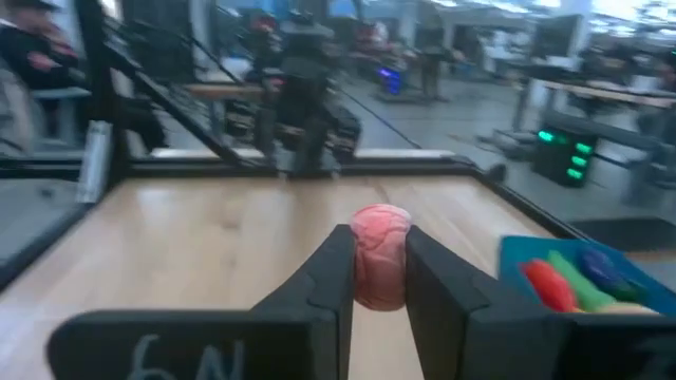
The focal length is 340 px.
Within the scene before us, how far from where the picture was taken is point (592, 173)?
2.960m

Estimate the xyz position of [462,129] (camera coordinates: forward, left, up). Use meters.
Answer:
(4.332, -1.594, 0.751)

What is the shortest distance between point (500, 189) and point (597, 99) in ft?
10.825

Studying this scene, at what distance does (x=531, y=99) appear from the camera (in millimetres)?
3855

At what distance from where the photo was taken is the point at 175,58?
1.943m

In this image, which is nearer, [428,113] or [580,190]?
[580,190]

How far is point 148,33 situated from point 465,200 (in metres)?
1.946

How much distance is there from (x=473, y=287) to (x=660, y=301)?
0.371 meters

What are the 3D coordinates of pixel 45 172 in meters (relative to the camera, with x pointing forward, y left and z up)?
(0.625, 0.542, 0.029)

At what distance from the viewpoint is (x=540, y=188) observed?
3035 mm

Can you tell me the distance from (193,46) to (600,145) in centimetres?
327.8

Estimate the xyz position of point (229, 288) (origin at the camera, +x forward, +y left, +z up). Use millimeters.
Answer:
(381, 121, -113)

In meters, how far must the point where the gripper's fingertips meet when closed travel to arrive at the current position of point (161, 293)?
0.340

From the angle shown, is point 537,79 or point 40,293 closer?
point 40,293

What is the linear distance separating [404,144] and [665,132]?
210.9 centimetres

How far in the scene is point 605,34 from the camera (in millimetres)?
3378

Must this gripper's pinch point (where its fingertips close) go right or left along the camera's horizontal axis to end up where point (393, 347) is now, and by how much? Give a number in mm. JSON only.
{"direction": "right", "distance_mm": 42}

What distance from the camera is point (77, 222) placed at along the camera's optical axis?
495 millimetres

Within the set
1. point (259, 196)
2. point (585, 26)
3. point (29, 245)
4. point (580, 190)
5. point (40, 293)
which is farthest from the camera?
point (585, 26)

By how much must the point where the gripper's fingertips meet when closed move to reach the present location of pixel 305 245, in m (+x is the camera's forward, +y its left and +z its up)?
(0.362, 0.054, -0.061)

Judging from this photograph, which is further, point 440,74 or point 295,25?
point 440,74

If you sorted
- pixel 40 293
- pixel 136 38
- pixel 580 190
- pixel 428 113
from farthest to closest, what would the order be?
1. pixel 428 113
2. pixel 580 190
3. pixel 136 38
4. pixel 40 293

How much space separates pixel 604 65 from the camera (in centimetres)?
325.7

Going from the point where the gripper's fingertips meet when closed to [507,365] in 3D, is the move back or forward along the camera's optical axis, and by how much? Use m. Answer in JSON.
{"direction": "back", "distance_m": 0.063}

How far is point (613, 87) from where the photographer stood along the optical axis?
3048mm

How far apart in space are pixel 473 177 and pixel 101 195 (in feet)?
2.388

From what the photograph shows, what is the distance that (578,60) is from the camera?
3.473 m
